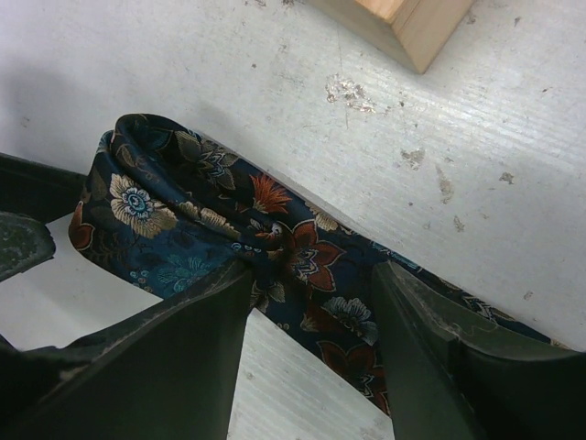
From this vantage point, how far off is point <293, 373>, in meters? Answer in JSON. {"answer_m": 0.176}
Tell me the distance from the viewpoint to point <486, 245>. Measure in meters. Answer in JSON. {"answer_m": 0.136}
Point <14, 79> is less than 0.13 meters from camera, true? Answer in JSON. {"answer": false}
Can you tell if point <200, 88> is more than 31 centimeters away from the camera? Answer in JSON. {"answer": false}
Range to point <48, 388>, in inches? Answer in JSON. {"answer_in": 1.8}
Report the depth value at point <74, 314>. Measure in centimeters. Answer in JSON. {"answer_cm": 23.8}
